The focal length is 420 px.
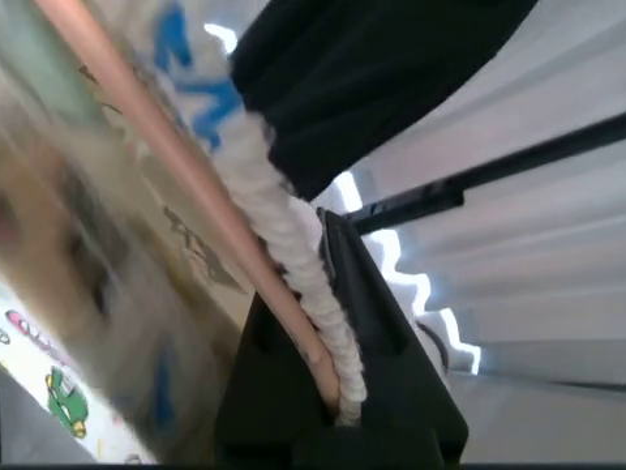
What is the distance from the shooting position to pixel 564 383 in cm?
127.7

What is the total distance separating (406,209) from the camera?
1.666ft

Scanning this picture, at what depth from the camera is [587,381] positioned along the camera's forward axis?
1257mm

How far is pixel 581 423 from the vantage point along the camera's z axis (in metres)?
1.174

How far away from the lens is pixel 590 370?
4.082ft

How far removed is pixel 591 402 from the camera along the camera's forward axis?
119.9 centimetres

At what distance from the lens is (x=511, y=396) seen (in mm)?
1328

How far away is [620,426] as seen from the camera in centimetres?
112.2

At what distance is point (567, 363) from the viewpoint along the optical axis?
127.9 cm
